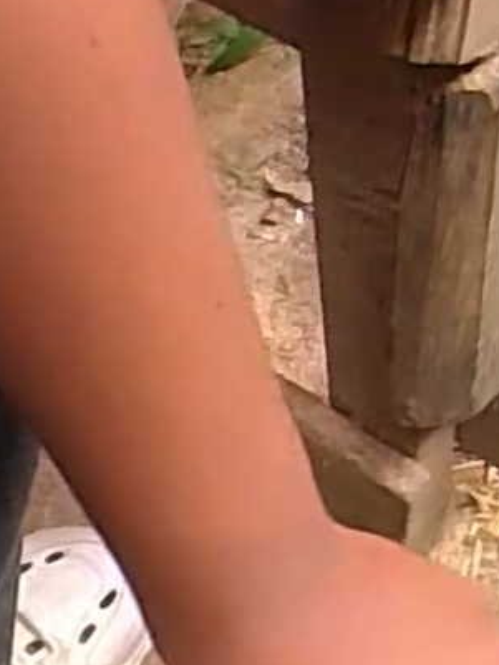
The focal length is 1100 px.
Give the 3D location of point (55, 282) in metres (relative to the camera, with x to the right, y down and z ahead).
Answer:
(-0.039, -0.010, 0.224)

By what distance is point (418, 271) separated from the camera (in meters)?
0.433

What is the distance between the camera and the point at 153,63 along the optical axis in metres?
0.205

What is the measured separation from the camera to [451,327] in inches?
17.81

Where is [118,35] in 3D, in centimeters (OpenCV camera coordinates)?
(-2.4, -5.4, 19.9)

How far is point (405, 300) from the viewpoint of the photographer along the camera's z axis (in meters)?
0.450

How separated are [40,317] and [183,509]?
0.210 feet

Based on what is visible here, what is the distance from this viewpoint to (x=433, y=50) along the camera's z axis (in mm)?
341

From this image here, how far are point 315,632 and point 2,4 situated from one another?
0.588ft

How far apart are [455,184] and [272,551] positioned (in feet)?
0.560

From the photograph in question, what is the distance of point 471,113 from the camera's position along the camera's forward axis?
0.367 metres

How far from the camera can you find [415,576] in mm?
322

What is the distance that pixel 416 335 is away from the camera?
0.458 m

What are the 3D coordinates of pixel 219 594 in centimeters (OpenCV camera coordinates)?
(-0.7, 6.6, 27.8)

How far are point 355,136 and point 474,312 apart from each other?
0.087m

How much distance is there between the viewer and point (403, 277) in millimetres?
439
